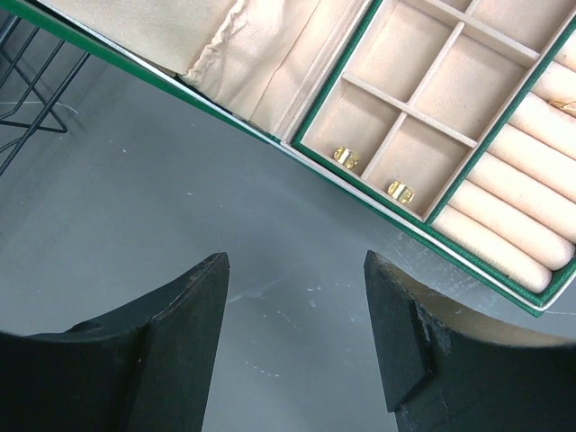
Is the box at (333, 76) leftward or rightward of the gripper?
Right
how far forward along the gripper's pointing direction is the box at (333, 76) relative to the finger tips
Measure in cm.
11 cm
